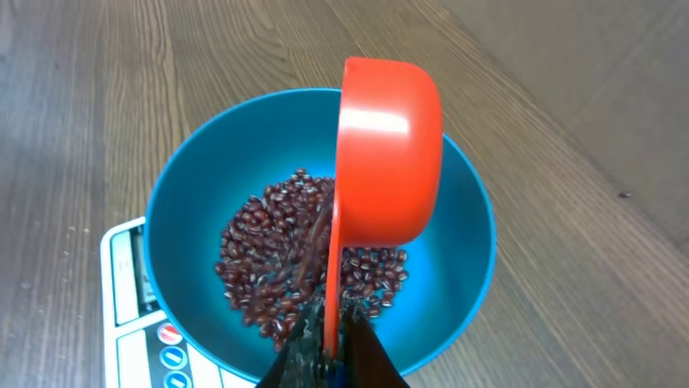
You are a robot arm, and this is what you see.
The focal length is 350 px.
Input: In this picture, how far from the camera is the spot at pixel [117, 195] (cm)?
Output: 28.2
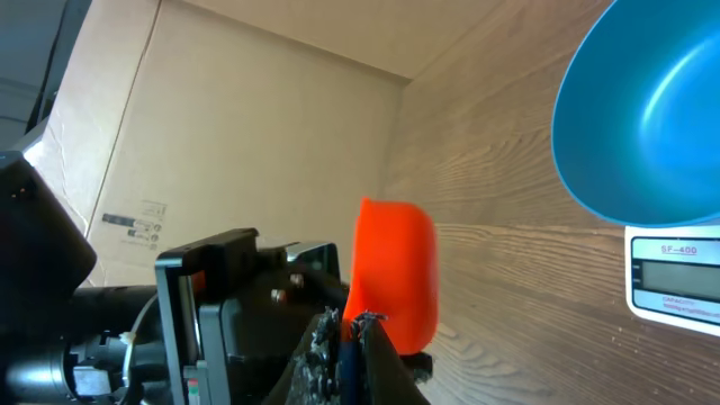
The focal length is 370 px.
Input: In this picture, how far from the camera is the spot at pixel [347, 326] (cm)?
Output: 8.4
